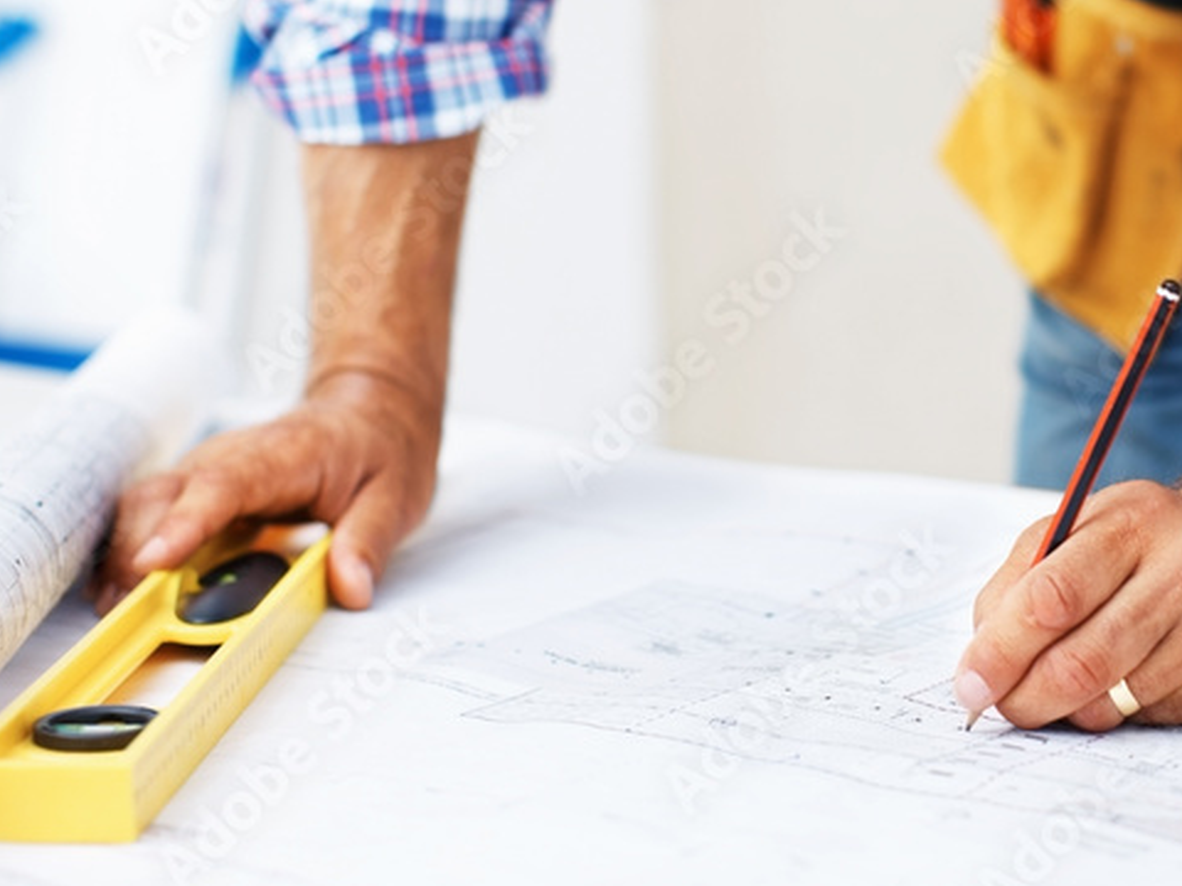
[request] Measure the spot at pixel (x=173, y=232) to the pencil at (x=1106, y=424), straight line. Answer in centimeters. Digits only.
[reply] 91.9
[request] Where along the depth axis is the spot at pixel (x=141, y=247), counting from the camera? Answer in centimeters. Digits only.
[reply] 156.4
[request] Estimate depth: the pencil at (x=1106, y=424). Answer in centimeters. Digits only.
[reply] 79.3
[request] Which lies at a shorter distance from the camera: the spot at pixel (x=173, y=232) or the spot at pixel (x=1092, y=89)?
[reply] spot at pixel (x=1092, y=89)
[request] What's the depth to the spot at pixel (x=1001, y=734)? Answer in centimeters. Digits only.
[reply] 78.2
